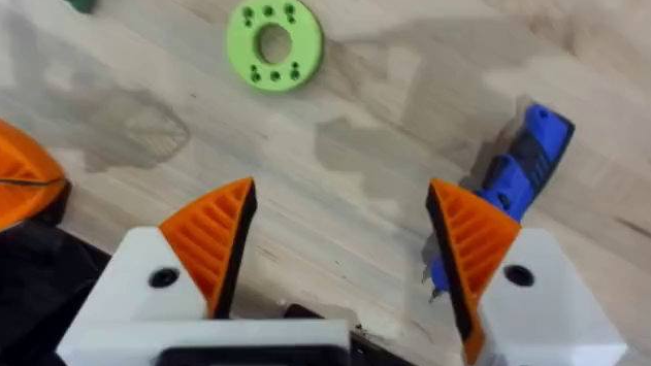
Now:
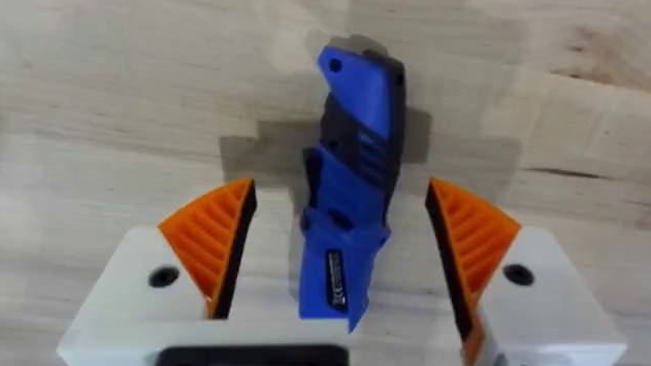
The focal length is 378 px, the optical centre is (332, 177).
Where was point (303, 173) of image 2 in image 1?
[475, 173]
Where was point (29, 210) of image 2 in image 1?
[300, 136]
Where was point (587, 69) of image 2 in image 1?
out of view
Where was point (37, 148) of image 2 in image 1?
[333, 102]
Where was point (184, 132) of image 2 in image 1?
[421, 123]
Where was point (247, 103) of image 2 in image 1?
[466, 119]
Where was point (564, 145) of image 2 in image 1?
[640, 212]
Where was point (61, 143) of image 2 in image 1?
[348, 104]
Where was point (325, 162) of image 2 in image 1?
[509, 165]
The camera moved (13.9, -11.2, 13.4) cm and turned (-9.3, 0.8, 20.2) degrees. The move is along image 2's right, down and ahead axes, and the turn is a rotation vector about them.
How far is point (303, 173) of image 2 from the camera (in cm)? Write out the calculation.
In image 1: (475, 173)
Lens distortion: small
With the camera's turn undone = (475, 173) rotated by (9.3, -0.8, -20.2) degrees = (451, 63)
Disparity in x = 451 − 303 = 148 px
Pixels from centre = 451 − 332 = 119 px
Depth = (focal length × move right − pixels from centre × move ahead) ÷ disparity = (378 × 13.9 − 119 × 13.4) ÷ 148 = (5254.2 − 1594.6) ÷ 148 = 3659.6 ÷ 148 = 24.7 cm
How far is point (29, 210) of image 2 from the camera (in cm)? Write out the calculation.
In image 1: (300, 136)
Lens distortion: small
With the camera's turn undone = (300, 136) rotated by (9.3, -0.8, -20.2) degrees = (270, 89)
Disparity in x = 270 − 29 = 241 px
Pixels from centre = 270 − 332 = -62 px
Depth = (focal length × move right − pixels from centre × move ahead) ÷ disparity = (378 × 13.9 − (-62) × 13.4) ÷ 241 = (5254.2 − (-830.8)) ÷ 241 = 6085 ÷ 241 = 25.2 cm
